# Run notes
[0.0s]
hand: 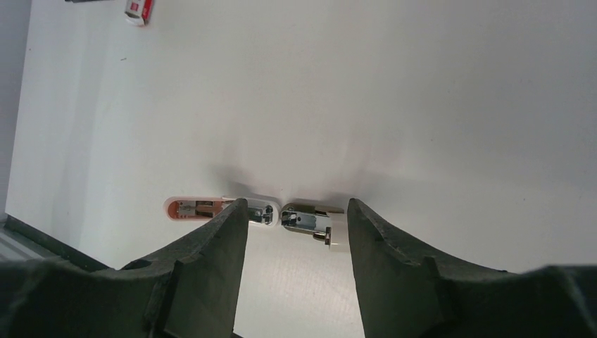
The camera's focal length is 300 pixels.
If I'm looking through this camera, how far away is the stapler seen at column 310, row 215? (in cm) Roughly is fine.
27 centimetres
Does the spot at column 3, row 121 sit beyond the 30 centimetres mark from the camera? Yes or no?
yes
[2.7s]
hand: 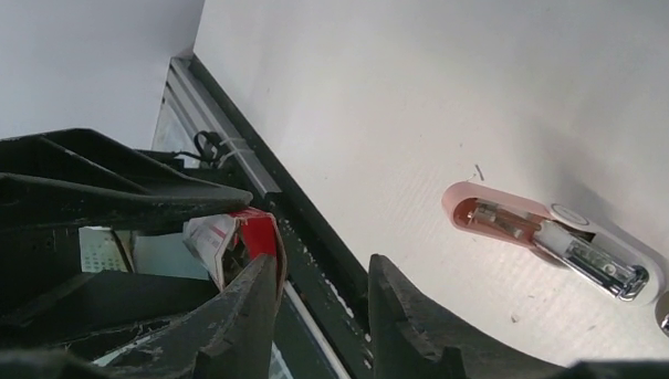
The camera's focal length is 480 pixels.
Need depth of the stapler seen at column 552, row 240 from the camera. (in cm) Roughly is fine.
25 centimetres
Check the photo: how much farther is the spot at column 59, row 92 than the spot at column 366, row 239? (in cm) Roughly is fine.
31 centimetres
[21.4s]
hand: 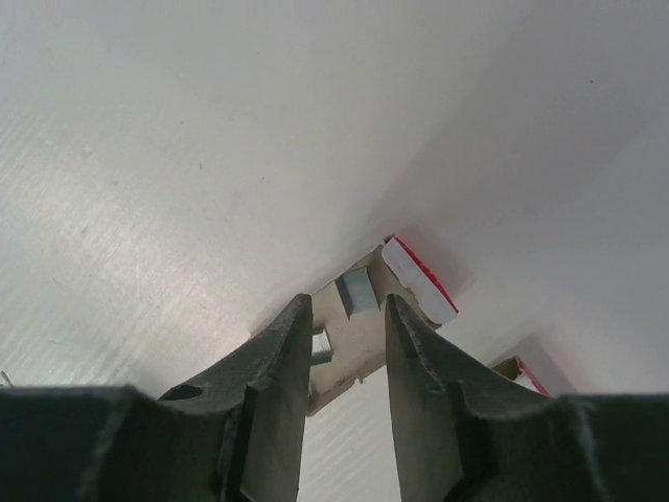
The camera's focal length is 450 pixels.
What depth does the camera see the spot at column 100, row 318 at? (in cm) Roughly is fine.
18 centimetres
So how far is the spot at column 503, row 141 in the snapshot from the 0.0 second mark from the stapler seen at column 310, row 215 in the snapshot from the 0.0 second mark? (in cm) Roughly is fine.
16 centimetres
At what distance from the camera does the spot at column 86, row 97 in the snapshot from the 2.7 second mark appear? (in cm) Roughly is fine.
73 centimetres
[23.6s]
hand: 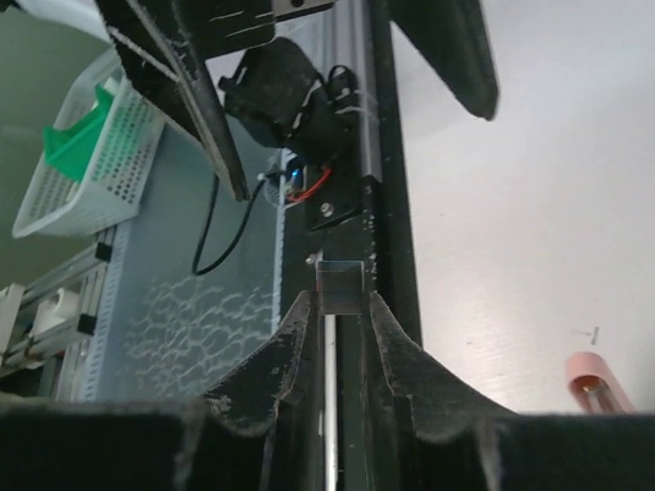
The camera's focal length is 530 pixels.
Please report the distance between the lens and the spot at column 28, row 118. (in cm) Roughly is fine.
138 centimetres
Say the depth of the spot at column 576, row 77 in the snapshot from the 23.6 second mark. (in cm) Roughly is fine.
42 centimetres
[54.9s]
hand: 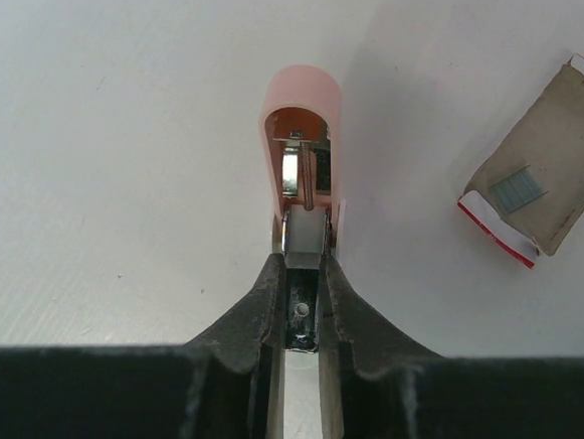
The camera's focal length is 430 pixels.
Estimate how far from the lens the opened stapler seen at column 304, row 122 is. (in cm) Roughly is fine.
12 centimetres
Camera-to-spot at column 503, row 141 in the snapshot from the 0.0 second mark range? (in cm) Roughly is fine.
22 centimetres
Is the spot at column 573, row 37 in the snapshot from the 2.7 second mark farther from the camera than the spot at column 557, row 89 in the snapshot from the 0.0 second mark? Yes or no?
yes
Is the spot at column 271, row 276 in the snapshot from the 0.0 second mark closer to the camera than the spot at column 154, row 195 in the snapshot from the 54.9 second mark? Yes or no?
no
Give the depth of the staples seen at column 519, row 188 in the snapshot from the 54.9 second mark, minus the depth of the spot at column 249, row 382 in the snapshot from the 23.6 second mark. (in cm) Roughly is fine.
8 centimetres
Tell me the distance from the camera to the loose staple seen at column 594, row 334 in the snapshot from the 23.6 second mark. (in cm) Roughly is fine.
34 centimetres
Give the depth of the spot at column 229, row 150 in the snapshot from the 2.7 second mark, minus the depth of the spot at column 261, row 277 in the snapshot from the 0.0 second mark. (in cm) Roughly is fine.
27 centimetres
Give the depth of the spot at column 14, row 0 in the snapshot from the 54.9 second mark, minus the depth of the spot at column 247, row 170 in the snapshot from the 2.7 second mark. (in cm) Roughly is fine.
-33 centimetres
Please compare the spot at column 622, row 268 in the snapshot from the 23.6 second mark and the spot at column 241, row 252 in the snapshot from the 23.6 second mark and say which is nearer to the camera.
the spot at column 622, row 268 in the snapshot from the 23.6 second mark
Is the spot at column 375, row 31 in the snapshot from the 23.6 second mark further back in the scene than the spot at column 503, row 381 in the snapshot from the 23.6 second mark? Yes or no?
yes
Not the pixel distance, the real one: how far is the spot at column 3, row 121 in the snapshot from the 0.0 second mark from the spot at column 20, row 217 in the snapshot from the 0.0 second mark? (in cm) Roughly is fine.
21 centimetres
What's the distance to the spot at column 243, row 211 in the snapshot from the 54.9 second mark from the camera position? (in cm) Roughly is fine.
18 centimetres
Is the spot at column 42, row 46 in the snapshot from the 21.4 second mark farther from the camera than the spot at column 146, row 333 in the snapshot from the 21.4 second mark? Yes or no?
no
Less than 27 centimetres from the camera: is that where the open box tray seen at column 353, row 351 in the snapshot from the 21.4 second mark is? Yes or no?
yes
